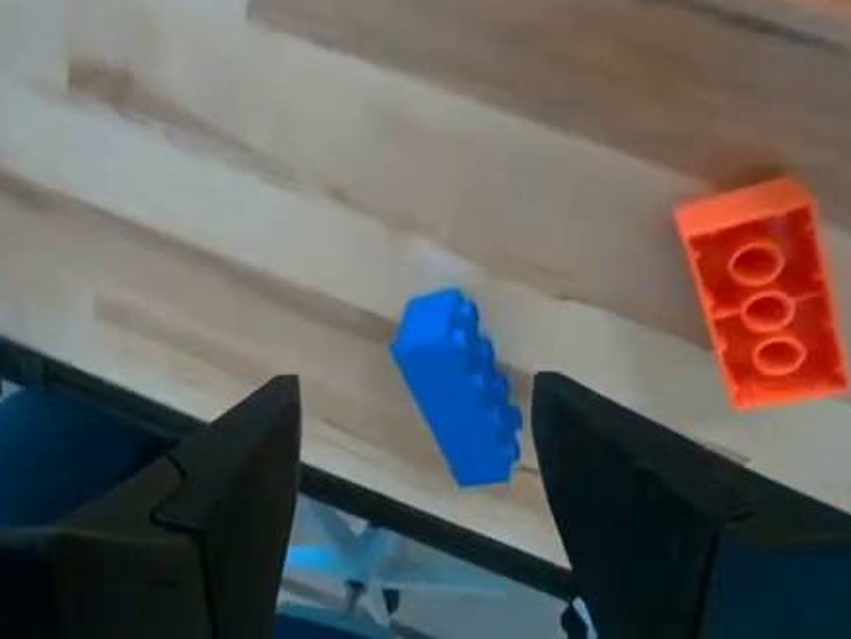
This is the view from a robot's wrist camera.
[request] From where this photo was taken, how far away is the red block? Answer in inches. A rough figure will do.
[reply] ~7 inches
